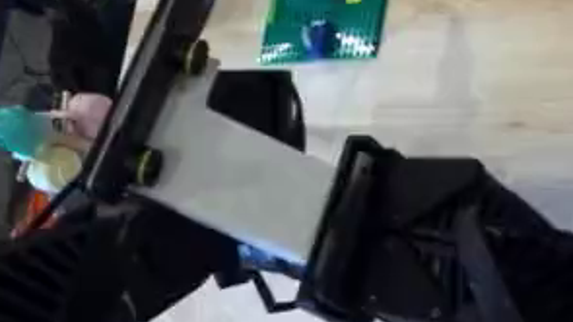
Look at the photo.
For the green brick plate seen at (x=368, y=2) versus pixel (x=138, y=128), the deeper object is the green brick plate seen at (x=368, y=2).
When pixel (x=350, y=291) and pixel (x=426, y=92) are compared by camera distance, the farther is pixel (x=426, y=92).
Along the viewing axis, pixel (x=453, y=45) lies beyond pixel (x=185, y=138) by 0.151 meters.
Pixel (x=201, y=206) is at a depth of 0.362 meters.
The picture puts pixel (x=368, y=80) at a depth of 0.580 meters.
